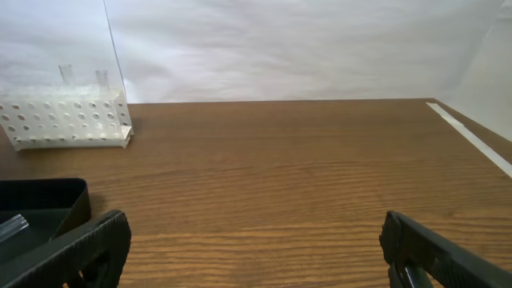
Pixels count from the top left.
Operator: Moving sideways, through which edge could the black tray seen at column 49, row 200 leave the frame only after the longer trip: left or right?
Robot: right
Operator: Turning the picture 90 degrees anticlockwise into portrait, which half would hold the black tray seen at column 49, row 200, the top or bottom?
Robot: bottom
